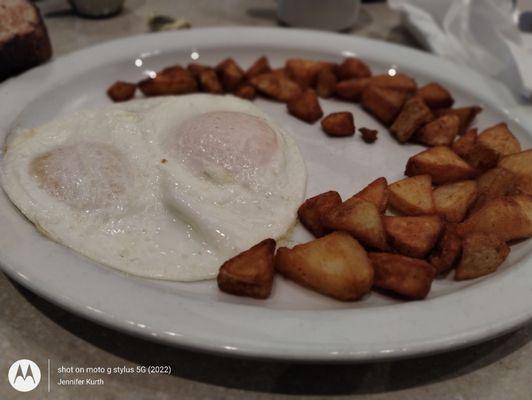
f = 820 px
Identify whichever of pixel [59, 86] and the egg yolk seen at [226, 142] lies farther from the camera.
pixel [59, 86]

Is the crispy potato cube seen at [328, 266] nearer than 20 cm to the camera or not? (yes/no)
no

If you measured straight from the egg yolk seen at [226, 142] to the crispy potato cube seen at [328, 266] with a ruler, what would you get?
about 9.1 cm

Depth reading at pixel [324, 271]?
about 30.6 cm

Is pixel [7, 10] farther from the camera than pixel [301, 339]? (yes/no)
yes

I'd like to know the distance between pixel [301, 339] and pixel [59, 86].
about 21.9 cm

